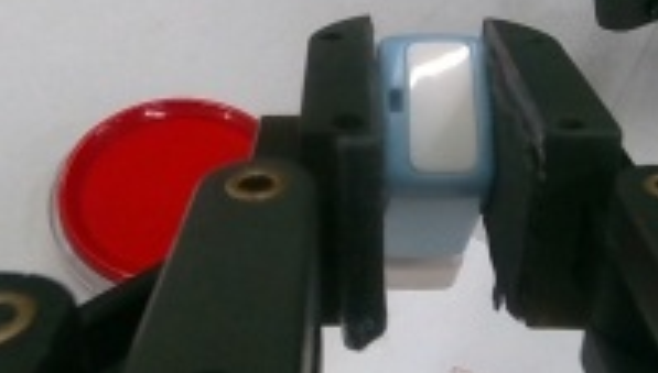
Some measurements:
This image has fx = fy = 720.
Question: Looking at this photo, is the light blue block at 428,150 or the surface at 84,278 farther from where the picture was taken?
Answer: the surface at 84,278

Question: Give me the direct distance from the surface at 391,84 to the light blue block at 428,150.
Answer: roughly 1.2cm

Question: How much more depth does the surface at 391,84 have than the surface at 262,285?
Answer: roughly 3.8cm

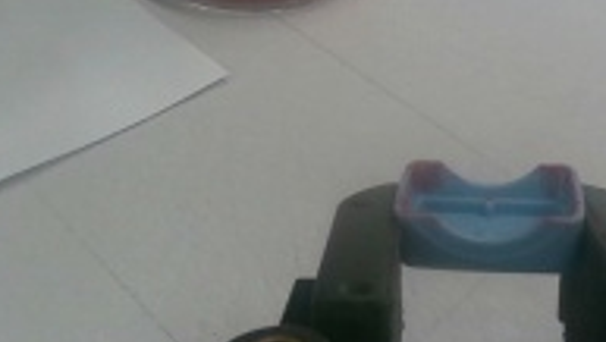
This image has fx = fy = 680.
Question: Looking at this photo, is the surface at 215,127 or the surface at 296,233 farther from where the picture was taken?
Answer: the surface at 215,127

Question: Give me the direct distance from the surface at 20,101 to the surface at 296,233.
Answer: roughly 8.6cm

